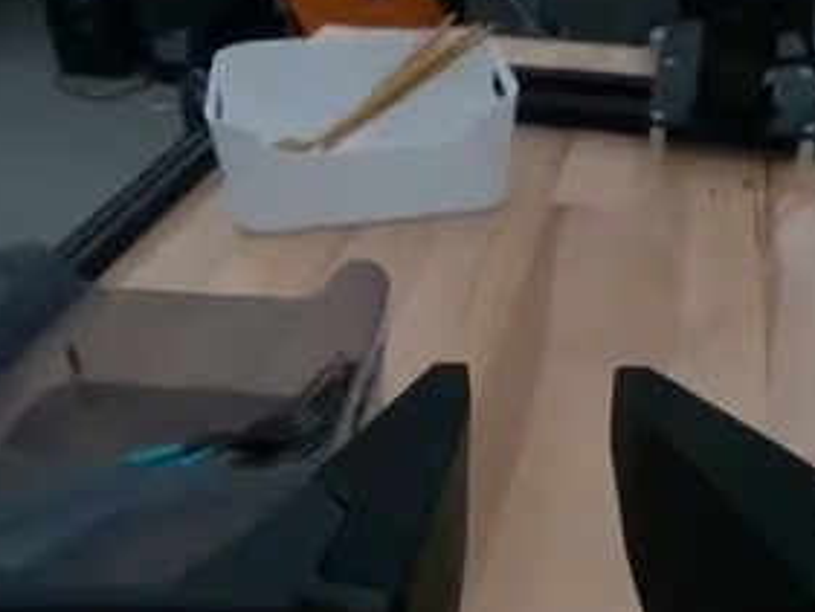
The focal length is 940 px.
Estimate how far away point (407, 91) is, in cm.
65.7
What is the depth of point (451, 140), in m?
0.581
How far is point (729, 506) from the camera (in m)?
0.072
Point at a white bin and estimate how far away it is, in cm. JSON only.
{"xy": [422, 163], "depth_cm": 58.6}
